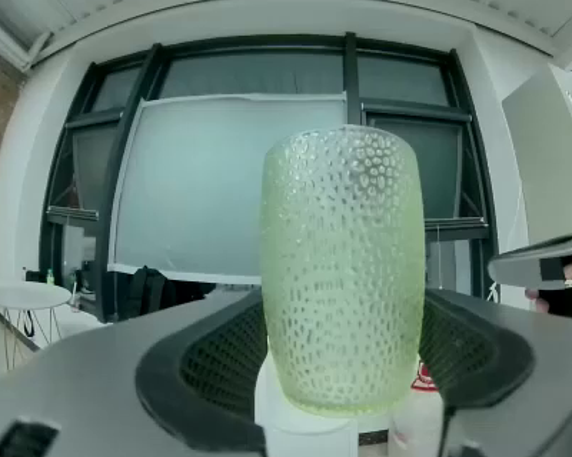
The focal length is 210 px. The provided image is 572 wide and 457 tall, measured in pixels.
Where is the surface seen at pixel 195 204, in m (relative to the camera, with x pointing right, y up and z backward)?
(-0.578, 0.135, -1.375)

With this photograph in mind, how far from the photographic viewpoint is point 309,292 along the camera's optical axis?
0.07 meters

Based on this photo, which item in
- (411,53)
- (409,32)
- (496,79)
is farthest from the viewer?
(411,53)

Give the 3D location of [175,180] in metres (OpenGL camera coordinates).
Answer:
(-0.748, 0.292, -1.404)

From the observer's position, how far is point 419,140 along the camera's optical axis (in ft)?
3.96

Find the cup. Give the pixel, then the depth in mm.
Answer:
[341, 270], 66 mm

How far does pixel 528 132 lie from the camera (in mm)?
621

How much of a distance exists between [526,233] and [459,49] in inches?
60.45

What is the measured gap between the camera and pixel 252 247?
131.4 cm

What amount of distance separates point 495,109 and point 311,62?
141.2cm

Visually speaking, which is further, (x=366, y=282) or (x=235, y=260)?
(x=235, y=260)

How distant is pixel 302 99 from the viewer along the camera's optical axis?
1.30 m

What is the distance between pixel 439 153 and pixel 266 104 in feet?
4.20

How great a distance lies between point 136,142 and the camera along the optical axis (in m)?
1.47

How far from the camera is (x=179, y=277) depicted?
1361 millimetres

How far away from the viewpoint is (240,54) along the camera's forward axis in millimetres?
1470

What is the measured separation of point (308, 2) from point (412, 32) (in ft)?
2.76

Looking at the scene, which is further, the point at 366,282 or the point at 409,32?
the point at 409,32
